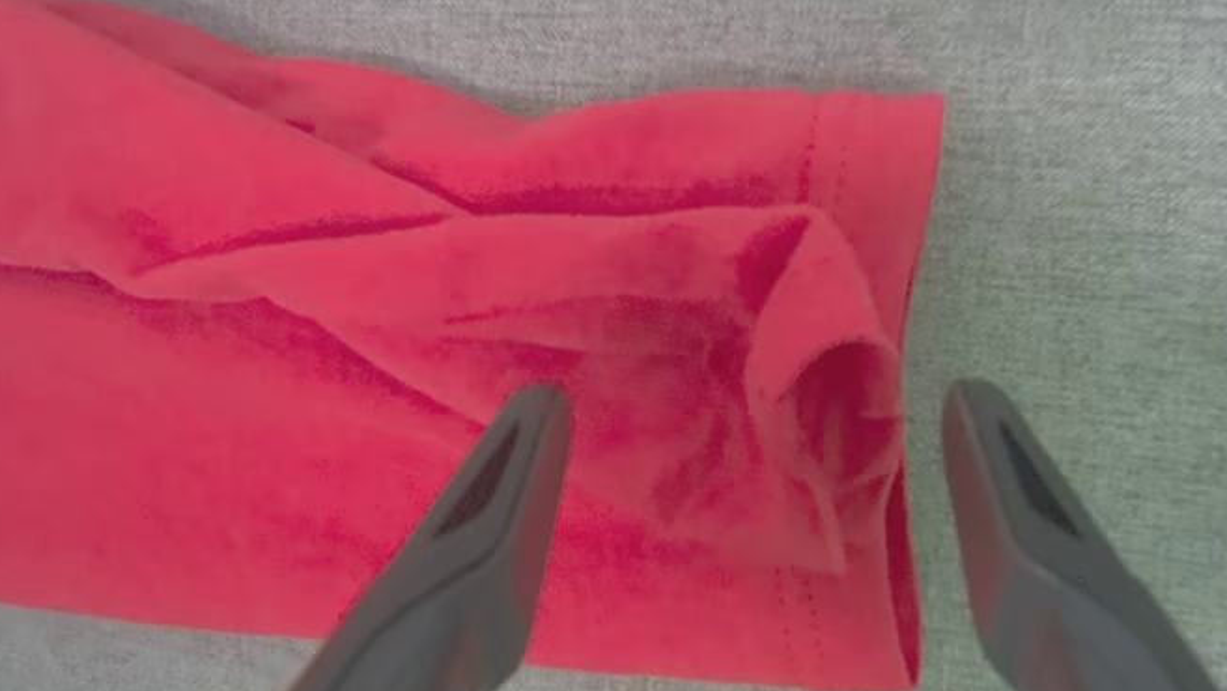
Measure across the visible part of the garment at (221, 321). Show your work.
Actual span ≈ 10.7 cm
Edges: (168, 624), (269, 58)
Apparent span = sqrt((269 - 168)^2 + (624 - 58)^2) = 575 px
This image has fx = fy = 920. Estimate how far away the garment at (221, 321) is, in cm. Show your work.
Depth = focal length * actual span / apparent span = 920 * 10.7 / 575 = 17.1 cm
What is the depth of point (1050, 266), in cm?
14.0
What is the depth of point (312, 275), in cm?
14.3
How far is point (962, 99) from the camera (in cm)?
14.3
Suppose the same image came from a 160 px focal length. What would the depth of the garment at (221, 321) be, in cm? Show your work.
Depth = focal length * actual span / apparent span = 160 * 10.7 / 575 = 3.0 cm
